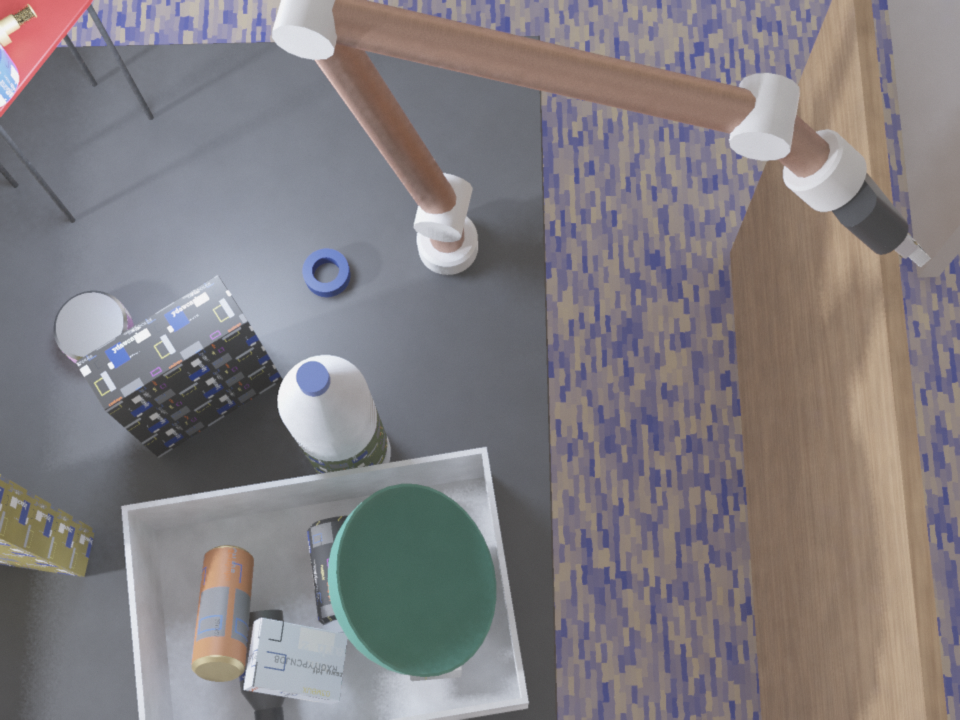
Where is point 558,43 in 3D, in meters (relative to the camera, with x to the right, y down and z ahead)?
(0.147, -0.591, 2.562)

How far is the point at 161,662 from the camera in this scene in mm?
1450

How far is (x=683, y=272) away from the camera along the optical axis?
242.4 cm

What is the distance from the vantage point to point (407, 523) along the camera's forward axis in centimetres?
140.4

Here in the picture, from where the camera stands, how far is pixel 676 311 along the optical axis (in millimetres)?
2404

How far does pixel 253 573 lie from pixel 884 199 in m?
0.768

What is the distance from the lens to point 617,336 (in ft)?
7.851

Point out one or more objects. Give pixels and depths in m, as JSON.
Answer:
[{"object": "box", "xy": [181, 368], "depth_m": 1.370}]

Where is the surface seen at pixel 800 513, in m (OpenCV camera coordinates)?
(0.438, 0.210, 1.874)

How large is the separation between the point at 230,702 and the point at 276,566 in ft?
0.496

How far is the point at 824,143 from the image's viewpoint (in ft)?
4.043

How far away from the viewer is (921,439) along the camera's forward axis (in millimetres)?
2326

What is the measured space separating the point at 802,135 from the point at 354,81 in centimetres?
39.9

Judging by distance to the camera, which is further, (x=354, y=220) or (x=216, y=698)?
(x=354, y=220)

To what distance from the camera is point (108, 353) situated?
1.363 meters

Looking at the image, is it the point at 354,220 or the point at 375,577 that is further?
the point at 354,220

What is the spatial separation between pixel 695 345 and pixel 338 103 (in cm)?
94.4
